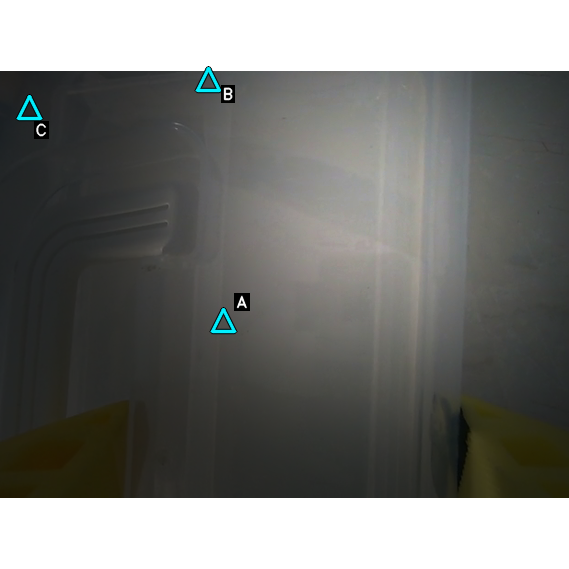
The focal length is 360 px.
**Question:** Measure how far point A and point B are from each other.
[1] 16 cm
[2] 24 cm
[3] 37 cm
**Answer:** 1

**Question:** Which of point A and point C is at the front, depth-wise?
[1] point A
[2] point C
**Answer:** 1

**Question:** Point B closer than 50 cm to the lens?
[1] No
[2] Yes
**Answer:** 2

